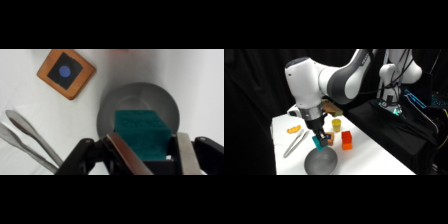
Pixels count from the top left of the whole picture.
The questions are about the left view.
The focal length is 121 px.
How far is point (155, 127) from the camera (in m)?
0.123
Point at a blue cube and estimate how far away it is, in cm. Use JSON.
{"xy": [141, 134], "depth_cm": 11.9}
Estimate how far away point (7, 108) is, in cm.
30.1
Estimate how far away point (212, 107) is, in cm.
31.1
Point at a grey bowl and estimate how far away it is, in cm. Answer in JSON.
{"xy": [125, 102], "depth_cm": 29.9}
